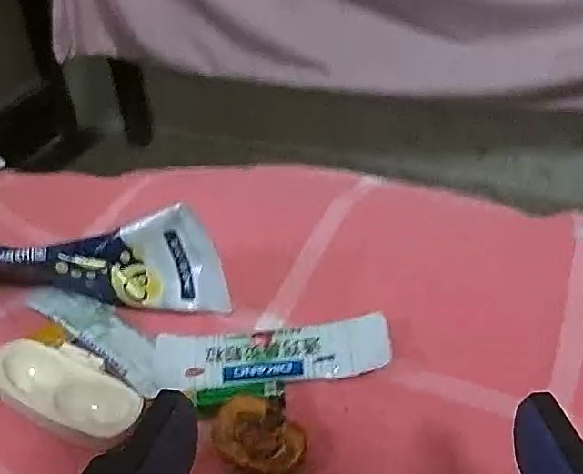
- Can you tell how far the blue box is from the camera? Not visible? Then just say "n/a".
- n/a
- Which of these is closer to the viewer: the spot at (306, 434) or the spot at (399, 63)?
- The spot at (306, 434) is closer to the camera.
